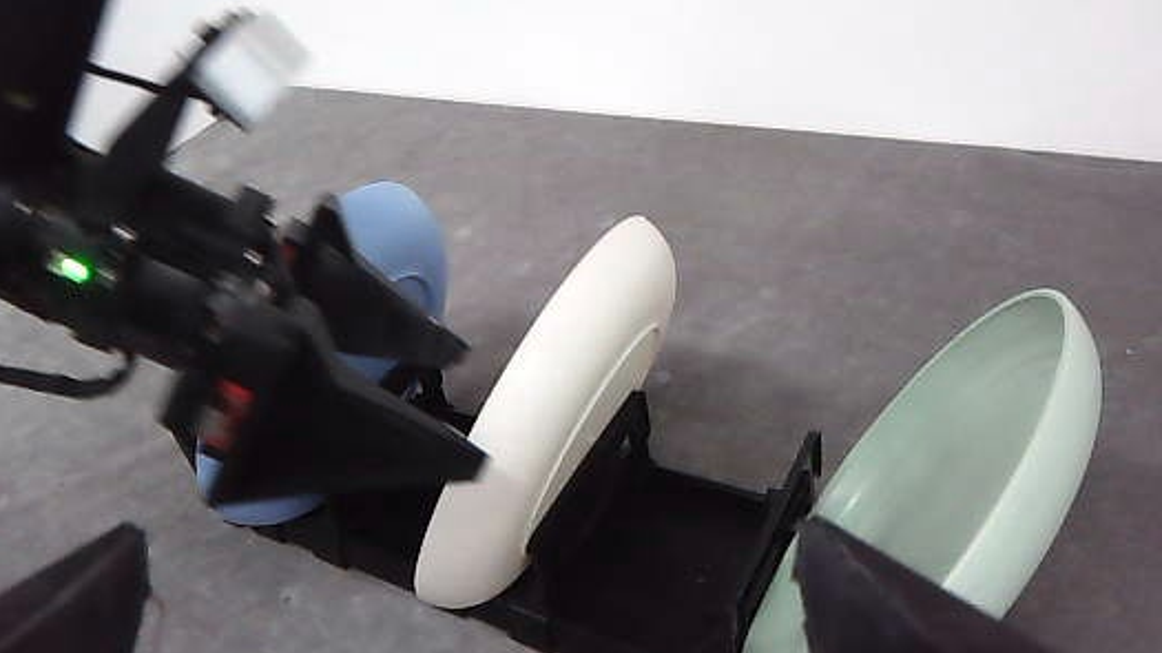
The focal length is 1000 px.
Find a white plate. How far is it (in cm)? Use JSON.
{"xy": [589, 350], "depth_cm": 36.1}
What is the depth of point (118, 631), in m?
0.11
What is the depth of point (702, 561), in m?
0.49
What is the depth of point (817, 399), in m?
0.56
